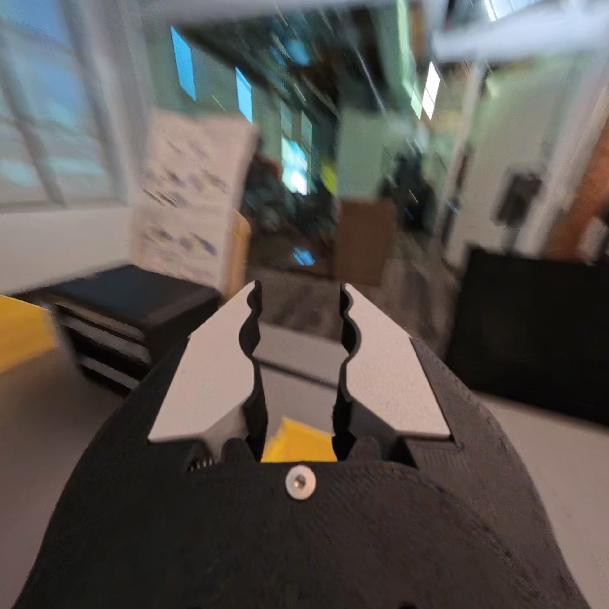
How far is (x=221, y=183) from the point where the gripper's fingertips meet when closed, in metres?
0.56

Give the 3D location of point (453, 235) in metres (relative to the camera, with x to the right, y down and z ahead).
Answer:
(2.365, -1.090, 4.057)

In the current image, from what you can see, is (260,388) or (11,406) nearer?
(260,388)

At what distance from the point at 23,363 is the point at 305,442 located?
0.69m

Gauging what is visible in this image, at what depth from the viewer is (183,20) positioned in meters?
2.46

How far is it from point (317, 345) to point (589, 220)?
263.7 centimetres

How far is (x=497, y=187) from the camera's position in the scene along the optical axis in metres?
3.39

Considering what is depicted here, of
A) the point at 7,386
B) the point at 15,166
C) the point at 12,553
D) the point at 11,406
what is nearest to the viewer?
the point at 12,553

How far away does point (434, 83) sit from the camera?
146.82 inches

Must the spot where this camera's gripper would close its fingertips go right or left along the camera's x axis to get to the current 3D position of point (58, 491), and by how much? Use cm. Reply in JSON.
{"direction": "left", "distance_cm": 34.8}

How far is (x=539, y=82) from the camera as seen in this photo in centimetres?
285.9

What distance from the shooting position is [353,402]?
70 millimetres

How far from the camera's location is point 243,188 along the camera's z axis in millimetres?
4174

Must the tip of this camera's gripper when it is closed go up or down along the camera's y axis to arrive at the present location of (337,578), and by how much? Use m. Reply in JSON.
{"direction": "down", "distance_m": 0.055}

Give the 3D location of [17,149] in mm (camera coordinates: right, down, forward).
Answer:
(-2578, -1394, 2294)

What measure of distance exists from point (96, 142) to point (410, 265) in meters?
4.30

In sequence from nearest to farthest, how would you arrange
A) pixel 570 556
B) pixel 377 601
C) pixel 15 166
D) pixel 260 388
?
pixel 377 601 < pixel 260 388 < pixel 570 556 < pixel 15 166

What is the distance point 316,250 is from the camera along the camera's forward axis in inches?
147.40

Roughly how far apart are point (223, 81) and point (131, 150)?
237.8 centimetres

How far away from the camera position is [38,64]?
2.32 m

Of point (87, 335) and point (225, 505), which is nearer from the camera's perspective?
point (225, 505)

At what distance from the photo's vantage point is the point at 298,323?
7.344 feet

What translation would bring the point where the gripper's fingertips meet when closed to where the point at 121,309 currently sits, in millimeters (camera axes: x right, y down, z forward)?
(-286, 20, 248)

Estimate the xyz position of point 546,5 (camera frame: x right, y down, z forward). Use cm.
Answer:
(232.2, -286.3, 244.7)

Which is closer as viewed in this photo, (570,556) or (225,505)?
(225,505)

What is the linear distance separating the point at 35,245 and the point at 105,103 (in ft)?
5.61

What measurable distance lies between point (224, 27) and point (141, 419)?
4.64 meters
